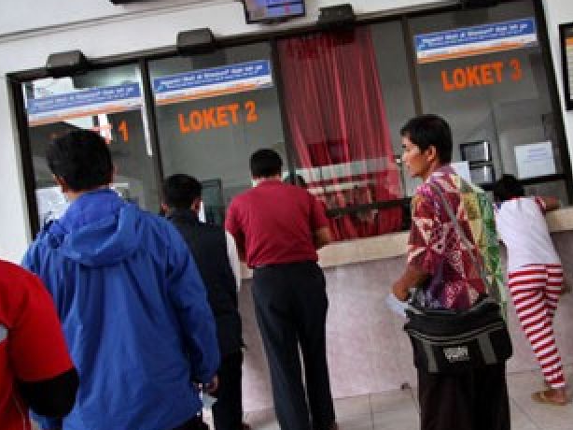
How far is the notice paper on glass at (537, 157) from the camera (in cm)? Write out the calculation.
Endpoints: (514, 162), (555, 156)
Physical size ≈ 30.5 cm
Size in pixels = √((555 - 514)² + (162 - 156)²) = 41 px
Focal length ≈ 570 px
Depth = focal length · physical size / size in pixels = 570 · 30.5 / 41 = 424.0 cm
